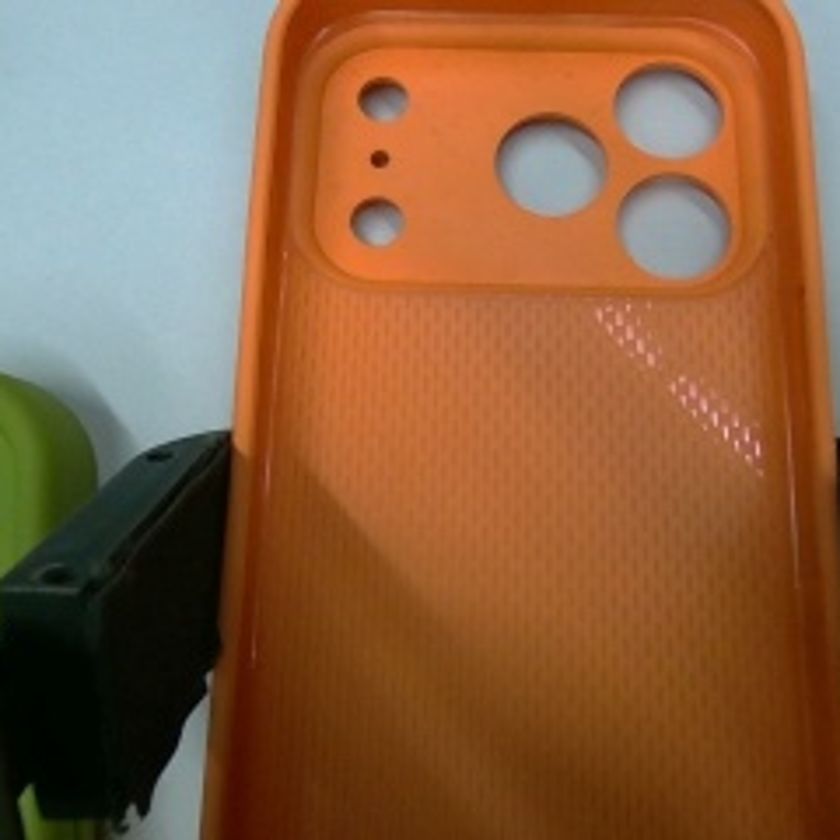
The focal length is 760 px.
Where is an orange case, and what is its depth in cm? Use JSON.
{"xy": [537, 659], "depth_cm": 8.6}
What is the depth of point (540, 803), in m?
0.082
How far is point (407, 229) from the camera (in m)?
0.098
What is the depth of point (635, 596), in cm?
8.7
